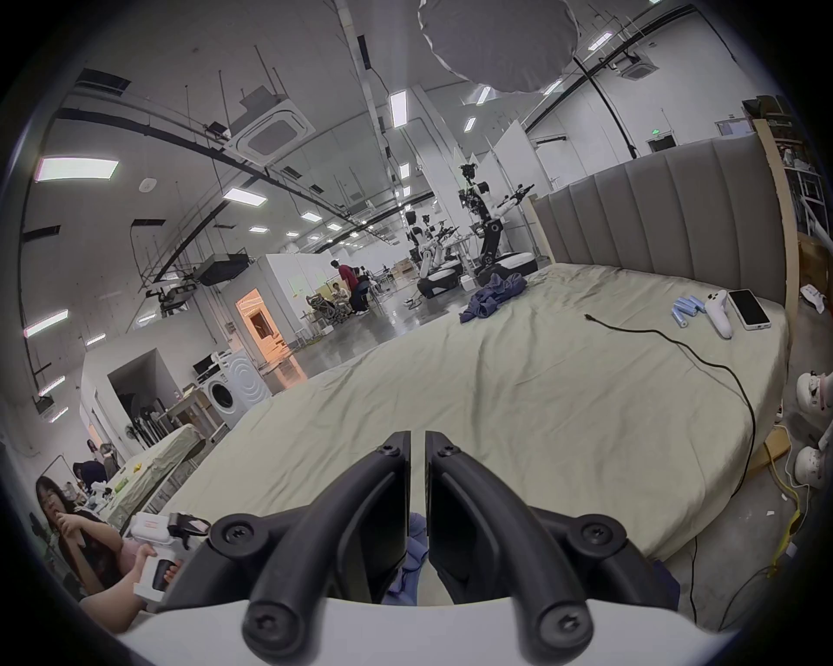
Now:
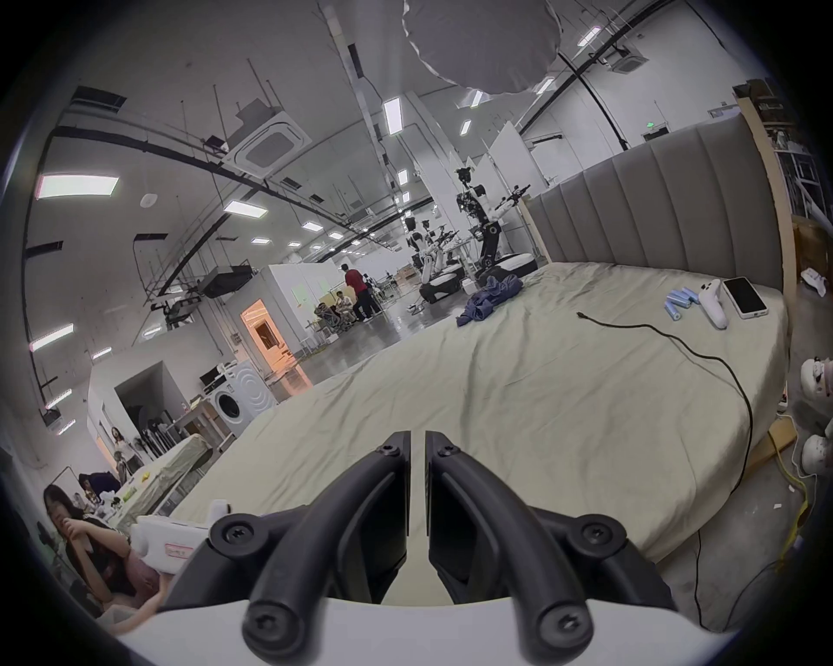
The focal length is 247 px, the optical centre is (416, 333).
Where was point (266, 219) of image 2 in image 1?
[265, 207]
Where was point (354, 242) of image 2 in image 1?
[352, 234]
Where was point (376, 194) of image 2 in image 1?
[377, 187]
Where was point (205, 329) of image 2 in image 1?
[199, 317]
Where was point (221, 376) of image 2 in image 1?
[215, 365]
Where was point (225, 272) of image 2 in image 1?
[221, 260]
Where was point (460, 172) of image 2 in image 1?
[464, 168]
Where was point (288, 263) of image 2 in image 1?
[285, 253]
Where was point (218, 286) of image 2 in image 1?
[214, 274]
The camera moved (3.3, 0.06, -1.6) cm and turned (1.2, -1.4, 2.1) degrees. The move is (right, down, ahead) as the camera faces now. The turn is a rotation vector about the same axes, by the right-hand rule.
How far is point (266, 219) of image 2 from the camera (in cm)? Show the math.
Same point in image 1: (265, 207)
Lens distortion: too large to triangulate
Estimated depth ≈ 657.1 cm
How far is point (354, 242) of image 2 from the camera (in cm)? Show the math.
Same point in image 1: (352, 234)
Lens distortion: small
With the camera's turn undone = (352, 234) rotated by (-1.2, 1.4, -2.1) degrees = (355, 243)
Shift in x = 355 - 354 = 1 px, too small to triangulate
Estimated depth ≈ 785.1 cm
